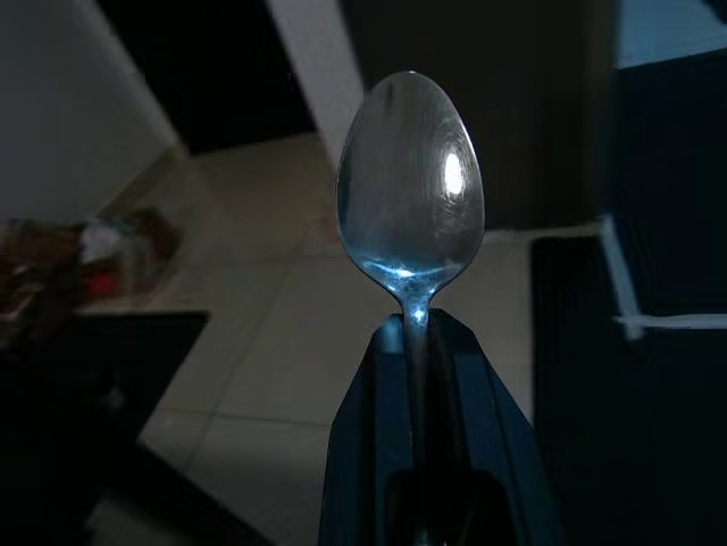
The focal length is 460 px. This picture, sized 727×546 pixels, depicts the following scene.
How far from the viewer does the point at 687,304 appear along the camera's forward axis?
86.8 centimetres

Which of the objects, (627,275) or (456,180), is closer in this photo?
(456,180)

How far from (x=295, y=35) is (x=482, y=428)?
102.3 centimetres

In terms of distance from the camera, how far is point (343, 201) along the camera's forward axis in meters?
0.131

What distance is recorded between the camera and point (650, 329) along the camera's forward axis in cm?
85.6

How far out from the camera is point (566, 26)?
0.835 metres

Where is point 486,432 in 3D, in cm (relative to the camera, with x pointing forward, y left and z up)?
(6.9, -1.8, -2.5)

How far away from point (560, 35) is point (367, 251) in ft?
2.973

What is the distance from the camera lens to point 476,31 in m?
0.865

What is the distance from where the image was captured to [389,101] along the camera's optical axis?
0.125 meters

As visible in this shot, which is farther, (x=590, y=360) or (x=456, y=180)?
(x=590, y=360)

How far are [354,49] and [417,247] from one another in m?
0.928

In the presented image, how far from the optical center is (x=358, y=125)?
0.430ft

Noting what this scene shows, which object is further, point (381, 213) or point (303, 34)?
point (303, 34)

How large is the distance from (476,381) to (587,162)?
3.439 feet

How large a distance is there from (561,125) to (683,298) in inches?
16.19

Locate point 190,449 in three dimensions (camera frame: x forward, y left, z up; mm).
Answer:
(965, 366, -382)

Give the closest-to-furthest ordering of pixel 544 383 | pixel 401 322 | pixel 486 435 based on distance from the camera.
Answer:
pixel 486 435, pixel 401 322, pixel 544 383

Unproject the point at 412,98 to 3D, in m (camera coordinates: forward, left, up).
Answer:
(0.124, -0.013, 0.045)

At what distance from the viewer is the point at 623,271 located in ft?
3.153

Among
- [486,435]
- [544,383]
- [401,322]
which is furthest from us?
[544,383]

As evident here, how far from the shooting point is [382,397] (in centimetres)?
7.7

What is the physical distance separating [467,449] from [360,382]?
0.022 m
